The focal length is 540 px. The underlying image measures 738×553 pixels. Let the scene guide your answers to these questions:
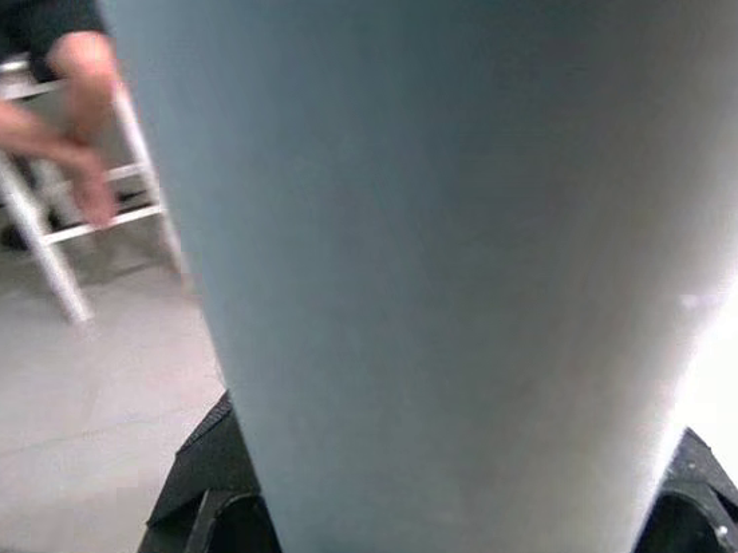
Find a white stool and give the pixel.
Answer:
[39, 205]

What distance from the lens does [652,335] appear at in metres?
0.047

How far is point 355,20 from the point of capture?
3.5 cm

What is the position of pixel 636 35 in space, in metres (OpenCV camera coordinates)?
(0.018, -0.016, 0.035)

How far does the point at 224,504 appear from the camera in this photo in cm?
6.1

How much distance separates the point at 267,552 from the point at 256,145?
50 mm

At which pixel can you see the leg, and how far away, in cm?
[441, 247], 4.2 cm

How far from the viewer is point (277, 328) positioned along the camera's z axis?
4.9cm

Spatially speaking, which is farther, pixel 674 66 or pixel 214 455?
pixel 214 455

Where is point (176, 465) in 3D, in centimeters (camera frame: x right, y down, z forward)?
(-2.4, 2.4, 6.8)

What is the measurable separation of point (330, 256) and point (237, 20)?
0.018m

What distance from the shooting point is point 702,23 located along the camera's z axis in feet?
0.115

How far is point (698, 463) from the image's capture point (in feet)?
0.211

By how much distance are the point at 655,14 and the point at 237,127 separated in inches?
1.17

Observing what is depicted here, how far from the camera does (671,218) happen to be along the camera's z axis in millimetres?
41

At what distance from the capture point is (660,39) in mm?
35

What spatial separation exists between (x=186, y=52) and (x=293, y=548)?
0.054 m
